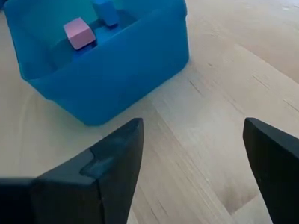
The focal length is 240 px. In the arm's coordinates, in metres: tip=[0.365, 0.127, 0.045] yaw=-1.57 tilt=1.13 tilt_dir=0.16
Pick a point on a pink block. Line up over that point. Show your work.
Pink block: at (79, 32)
Spot straight below the gripper: (220, 177)
Gap right in the picture: about -0.123 m
Gap up in the picture: about 0.156 m
Picture right, in the arm's axes = (cos(yaw), sin(yaw)) = (cos(-1.57), sin(-1.57)) = (0.001, -1.000)
Picture up, in the arm's axes = (-sin(yaw), cos(yaw)) = (1.000, 0.001)
Move = gap right * picture right + gap up * picture up = -0.123 * (0.001, -1.000) + 0.156 * (1.000, 0.001) = (0.156, 0.123) m
Goal = tip + move = (0.365, 0.127) + (0.156, 0.123) = (0.521, 0.250) m
Distance to move = sqrt(0.156^2 + 0.123^2) = 0.199 m
Lined up before the move (within 0.02 m)? 0.199 >= 0.02, so no
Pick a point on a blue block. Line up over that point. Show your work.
Blue block: at (104, 11)
Spot straight below the gripper: (220, 177)
Gap right in the picture: about -0.095 m
Gap up in the picture: about 0.177 m
Picture right, in the arm's axes = (cos(yaw), sin(yaw)) = (cos(-1.57), sin(-1.57)) = (0.001, -1.000)
Picture up, in the arm's axes = (-sin(yaw), cos(yaw)) = (1.000, 0.001)
Move = gap right * picture right + gap up * picture up = -0.095 * (0.001, -1.000) + 0.177 * (1.000, 0.001) = (0.177, 0.095) m
Goal = tip + move = (0.365, 0.127) + (0.177, 0.095) = (0.542, 0.222) m
Distance to move = sqrt(0.177^2 + 0.095^2) = 0.201 m
Lined up before the move (within 0.02 m)? 0.201 >= 0.02, so no
